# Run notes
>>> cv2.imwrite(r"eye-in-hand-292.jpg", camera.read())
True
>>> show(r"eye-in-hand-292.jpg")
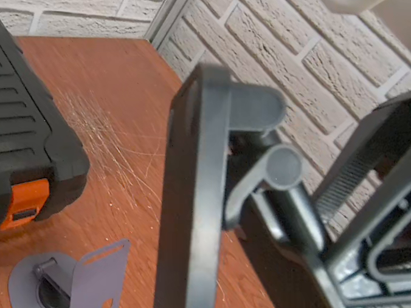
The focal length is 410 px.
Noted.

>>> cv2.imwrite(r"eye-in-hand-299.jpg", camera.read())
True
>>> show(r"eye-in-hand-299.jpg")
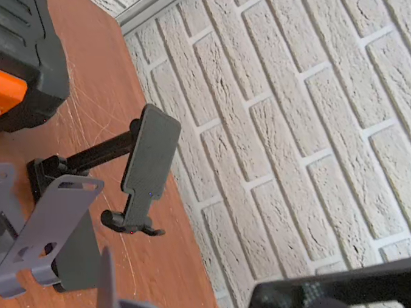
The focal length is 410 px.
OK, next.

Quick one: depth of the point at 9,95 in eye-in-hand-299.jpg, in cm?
approx. 26.5 cm

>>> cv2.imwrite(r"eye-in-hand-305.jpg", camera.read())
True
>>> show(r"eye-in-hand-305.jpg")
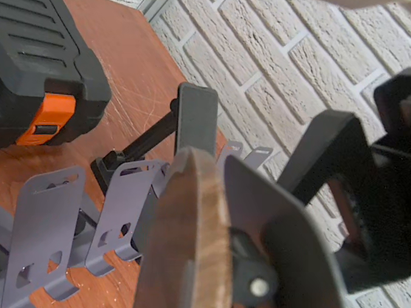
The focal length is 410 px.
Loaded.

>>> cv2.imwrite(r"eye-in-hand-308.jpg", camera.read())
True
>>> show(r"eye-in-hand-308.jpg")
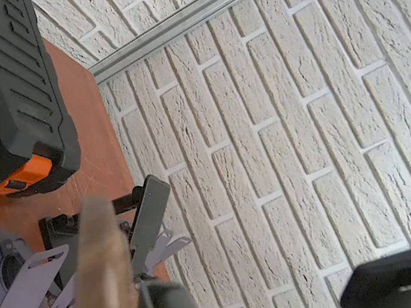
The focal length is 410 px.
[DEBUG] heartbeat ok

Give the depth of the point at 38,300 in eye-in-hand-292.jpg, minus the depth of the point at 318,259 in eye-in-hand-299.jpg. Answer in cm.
-34.1 cm

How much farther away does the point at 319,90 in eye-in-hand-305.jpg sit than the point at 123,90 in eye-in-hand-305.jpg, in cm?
approx. 19.0 cm

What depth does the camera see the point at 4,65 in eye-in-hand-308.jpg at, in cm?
approx. 29.3 cm

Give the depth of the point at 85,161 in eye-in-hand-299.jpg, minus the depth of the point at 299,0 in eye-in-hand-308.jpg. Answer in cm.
-45.0 cm

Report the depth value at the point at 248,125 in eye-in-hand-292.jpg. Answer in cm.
approx. 12.4 cm

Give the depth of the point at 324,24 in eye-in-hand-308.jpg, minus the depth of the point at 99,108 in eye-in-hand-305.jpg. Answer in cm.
43.8 cm

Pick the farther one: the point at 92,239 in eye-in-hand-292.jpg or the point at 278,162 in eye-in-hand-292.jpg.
the point at 92,239 in eye-in-hand-292.jpg

